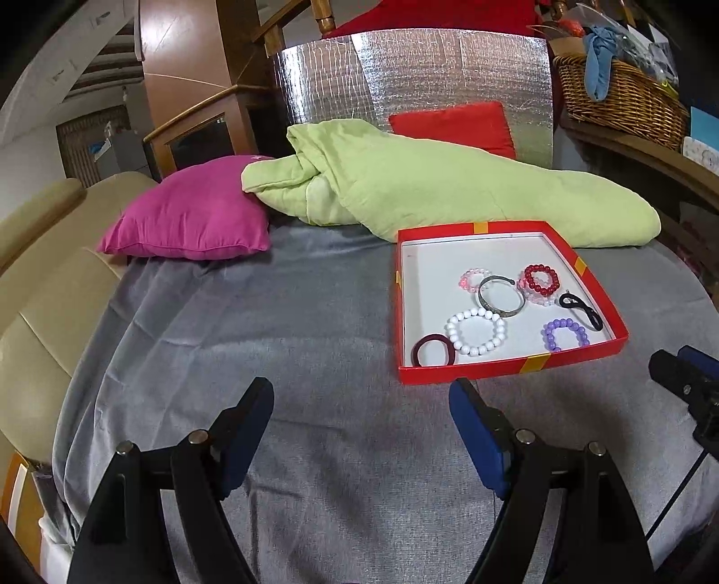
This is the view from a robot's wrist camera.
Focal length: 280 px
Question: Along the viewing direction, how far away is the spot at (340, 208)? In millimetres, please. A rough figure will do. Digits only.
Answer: 441

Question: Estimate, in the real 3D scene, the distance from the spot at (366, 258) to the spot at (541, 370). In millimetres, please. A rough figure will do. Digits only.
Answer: 316

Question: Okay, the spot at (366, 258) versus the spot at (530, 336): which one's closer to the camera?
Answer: spot at (530, 336)

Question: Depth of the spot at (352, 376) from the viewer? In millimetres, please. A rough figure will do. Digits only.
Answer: 276

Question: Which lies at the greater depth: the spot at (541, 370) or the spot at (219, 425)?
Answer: spot at (541, 370)

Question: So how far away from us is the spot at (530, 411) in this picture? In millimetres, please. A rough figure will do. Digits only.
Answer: 201

